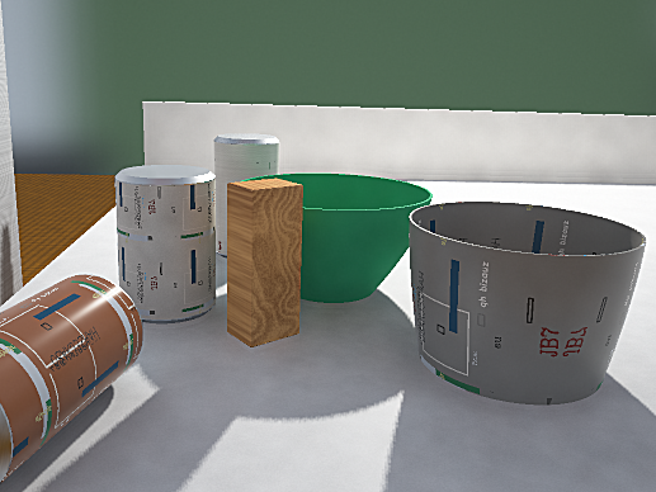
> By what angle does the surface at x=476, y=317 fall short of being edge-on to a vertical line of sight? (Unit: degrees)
8
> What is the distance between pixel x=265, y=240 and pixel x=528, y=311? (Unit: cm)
17
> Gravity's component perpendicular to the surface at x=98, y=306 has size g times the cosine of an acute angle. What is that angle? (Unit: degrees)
39
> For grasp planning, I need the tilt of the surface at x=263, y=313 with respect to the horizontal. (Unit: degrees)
90
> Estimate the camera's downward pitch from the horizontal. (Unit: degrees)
16
